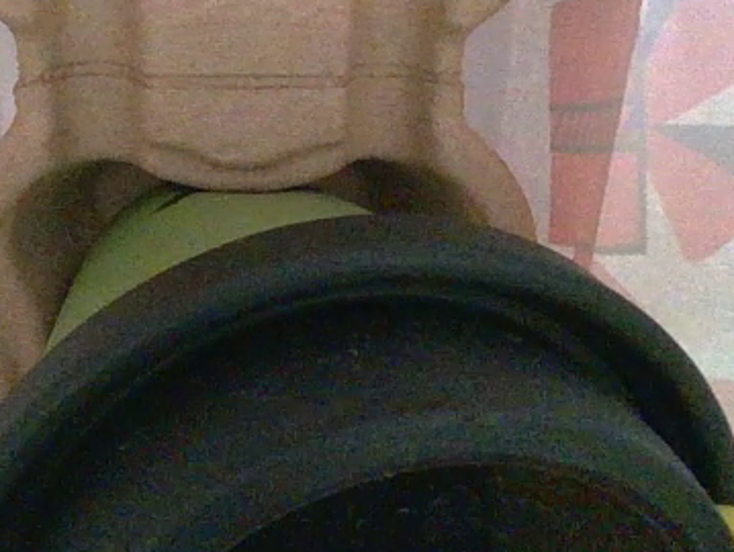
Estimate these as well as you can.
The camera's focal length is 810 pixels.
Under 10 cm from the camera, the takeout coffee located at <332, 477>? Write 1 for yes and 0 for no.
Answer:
1
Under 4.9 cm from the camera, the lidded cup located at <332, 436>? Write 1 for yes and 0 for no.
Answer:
0
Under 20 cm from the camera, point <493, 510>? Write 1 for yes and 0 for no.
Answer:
1
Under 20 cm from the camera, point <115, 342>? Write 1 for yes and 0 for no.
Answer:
1
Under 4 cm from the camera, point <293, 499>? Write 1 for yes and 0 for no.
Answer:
0
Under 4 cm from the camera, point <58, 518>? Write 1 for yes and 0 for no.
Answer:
0
